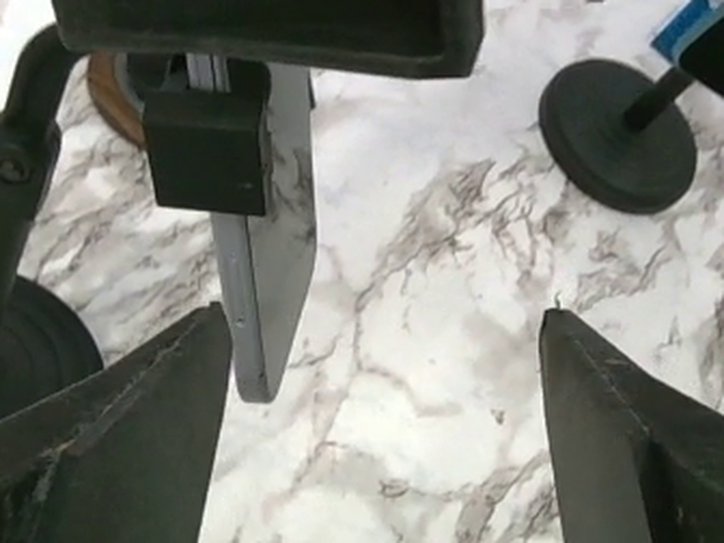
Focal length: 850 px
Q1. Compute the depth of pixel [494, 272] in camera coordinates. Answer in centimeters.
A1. 45.9 cm

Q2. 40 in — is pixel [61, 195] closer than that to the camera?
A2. yes

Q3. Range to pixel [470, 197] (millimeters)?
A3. 476 mm

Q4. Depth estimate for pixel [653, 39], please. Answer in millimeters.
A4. 595 mm

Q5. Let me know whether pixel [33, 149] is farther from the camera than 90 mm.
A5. yes

